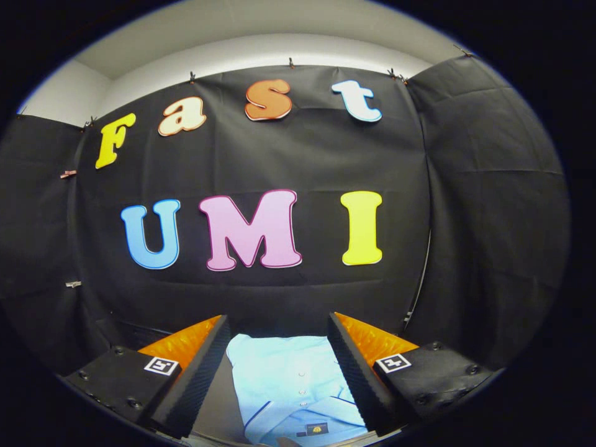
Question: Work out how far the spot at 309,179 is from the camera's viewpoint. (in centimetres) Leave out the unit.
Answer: 73

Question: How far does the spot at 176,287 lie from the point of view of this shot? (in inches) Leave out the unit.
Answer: 28

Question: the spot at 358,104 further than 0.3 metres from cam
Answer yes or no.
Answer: Yes.

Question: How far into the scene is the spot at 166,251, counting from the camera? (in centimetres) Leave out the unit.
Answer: 70

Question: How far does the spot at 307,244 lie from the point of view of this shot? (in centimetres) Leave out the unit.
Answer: 73

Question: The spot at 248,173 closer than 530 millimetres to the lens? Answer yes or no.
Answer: No.

